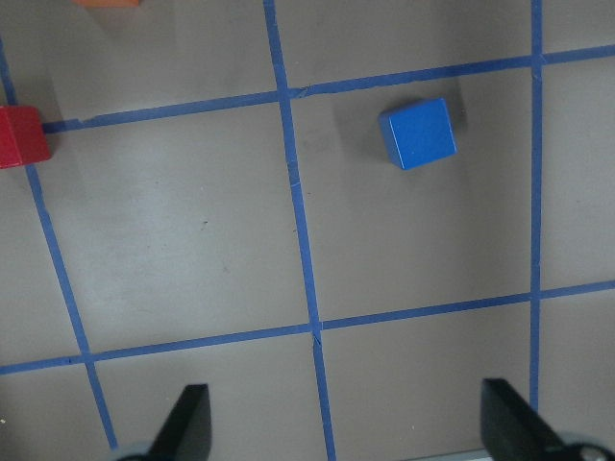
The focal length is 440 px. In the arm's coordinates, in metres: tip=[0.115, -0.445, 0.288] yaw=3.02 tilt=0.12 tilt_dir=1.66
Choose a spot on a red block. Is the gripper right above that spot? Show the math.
Red block: at (24, 146)
Going straight down, the gripper lands at: (315, 228)
Error right in the image ~ -0.249 m
Error up in the image ~ 0.085 m
Image right, in the arm's axes = (cos(yaw), sin(yaw)) = (cos(3.02), sin(3.02)) = (-0.993, 0.121)
Image up, in the arm's axes = (-sin(yaw), cos(yaw)) = (-0.121, -0.993)
Move = error right * image right + error up * image up = -0.249 * (-0.993, 0.121) + 0.085 * (-0.121, -0.993) = (0.237, -0.115) m
Goal = tip + move = (0.115, -0.445) + (0.237, -0.115) = (0.352, -0.560) m
Distance to move = sqrt(0.237**2 + (-0.115)**2) = 0.263 m
Lined up (within 0.02 m)? 0.263 >= 0.02, so no
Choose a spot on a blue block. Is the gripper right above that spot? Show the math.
Blue block: at (417, 132)
Going straight down, the gripper lands at: (315, 228)
Error right in the image ~ 0.086 m
Error up in the image ~ 0.094 m
Image right, in the arm's axes = (cos(yaw), sin(yaw)) = (cos(3.02), sin(3.02)) = (-0.993, 0.121)
Image up, in the arm's axes = (-sin(yaw), cos(yaw)) = (-0.121, -0.993)
Move = error right * image right + error up * image up = 0.086 * (-0.993, 0.121) + 0.094 * (-0.121, -0.993) = (-0.097, -0.083) m
Goal = tip + move = (0.115, -0.445) + (-0.097, -0.083) = (0.018, -0.528) m
Distance to move = sqrt((-0.097)**2 + (-0.083)**2) = 0.128 m
Lined up (within 0.02 m)? 0.128 >= 0.02, so no
